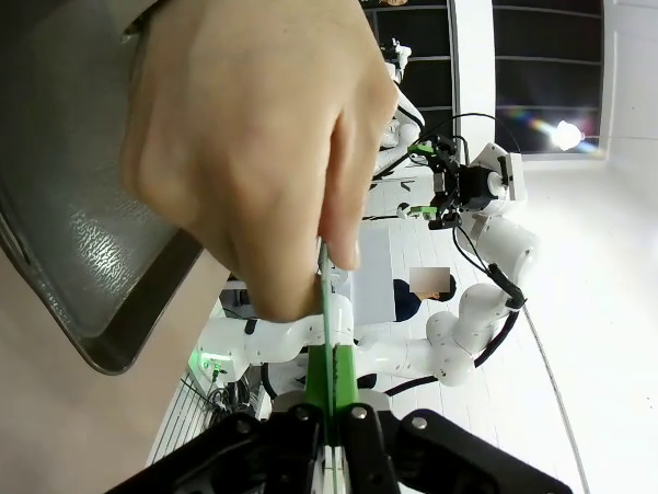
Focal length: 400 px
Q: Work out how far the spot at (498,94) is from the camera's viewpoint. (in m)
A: 5.04 meters
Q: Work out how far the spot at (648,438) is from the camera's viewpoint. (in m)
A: 1.94 meters
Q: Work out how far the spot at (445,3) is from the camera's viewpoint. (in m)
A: 4.55 meters
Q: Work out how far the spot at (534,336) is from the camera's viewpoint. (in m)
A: 2.99 meters
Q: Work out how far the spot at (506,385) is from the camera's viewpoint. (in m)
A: 2.73 meters
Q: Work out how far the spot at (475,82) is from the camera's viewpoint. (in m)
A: 5.01 meters
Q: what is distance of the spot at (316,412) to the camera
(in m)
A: 0.11 meters
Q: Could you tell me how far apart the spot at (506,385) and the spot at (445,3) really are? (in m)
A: 4.77 meters
